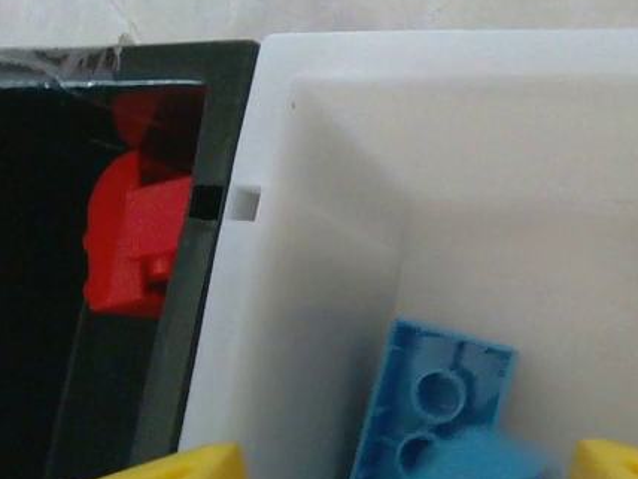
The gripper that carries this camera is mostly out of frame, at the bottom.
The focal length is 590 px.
You're trying to reach the white bin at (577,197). Move left or right?

right

As seen by the hand camera, should the hand move up or down to line up on the white bin?

up

Would the hand remain short of the white bin following a 0.05 m forward move along its axis?

yes

